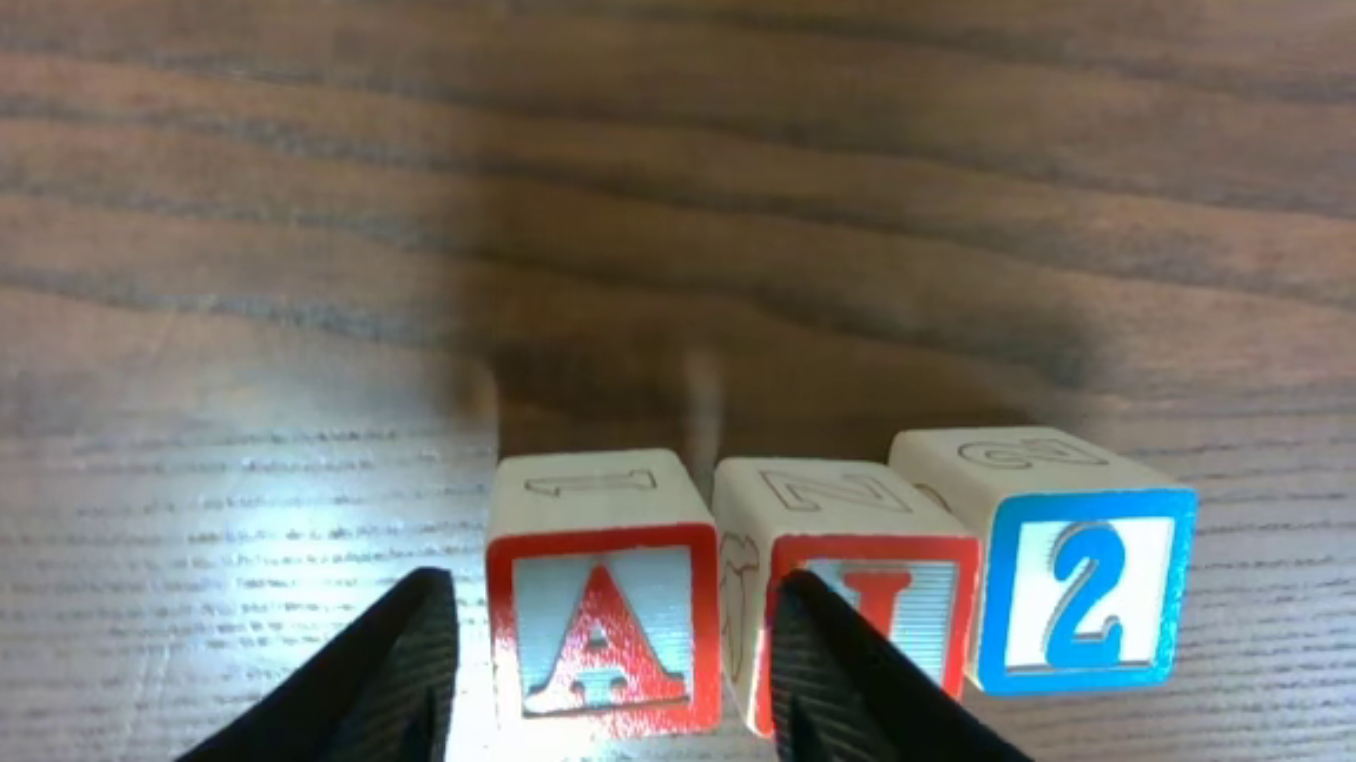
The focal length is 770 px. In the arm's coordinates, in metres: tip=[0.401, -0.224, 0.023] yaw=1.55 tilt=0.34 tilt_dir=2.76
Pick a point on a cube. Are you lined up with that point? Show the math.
Cube: pixel (833, 517)
Where the gripper would land: (599, 610)
Gap right in the picture: about 0.032 m
Gap up in the picture: about 0.009 m
Picture right, in the arm's axes = (cos(yaw), sin(yaw)) = (cos(1.55), sin(1.55)) = (0.021, 1.000)
Picture up, in the arm's axes = (-sin(yaw), cos(yaw)) = (-1.000, 0.021)
Move = gap right * picture right + gap up * picture up = 0.032 * (0.021, 1.000) + 0.009 * (-1.000, 0.021) = (-0.008, 0.032) m
Goal = tip + move = (0.401, -0.224) + (-0.008, 0.032) = (0.393, -0.192) m
Length of the move = sqrt((-0.008)^2 + 0.032^2) = 0.033 m
Lined up (within 0.02 m)? 0.033 >= 0.02, so no
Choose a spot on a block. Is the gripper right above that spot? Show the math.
Block: pixel (604, 529)
Where the gripper would land: (599, 610)
Gap right in the picture: about 0.000 m
Gap up in the picture: about 0.012 m
Picture right, in the arm's axes = (cos(yaw), sin(yaw)) = (cos(1.55), sin(1.55)) = (0.021, 1.000)
Picture up, in the arm's axes = (-sin(yaw), cos(yaw)) = (-1.000, 0.021)
Move = gap right * picture right + gap up * picture up = 0.000 * (0.021, 1.000) + 0.012 * (-1.000, 0.021) = (-0.012, 0.000) m
Goal = tip + move = (0.401, -0.224) + (-0.012, 0.000) = (0.389, -0.224) m
Length of the move = sqrt((-0.012)^2 + 0.000^2) = 0.012 m
Lined up (within 0.02 m)? 0.012 < 0.02, so yes
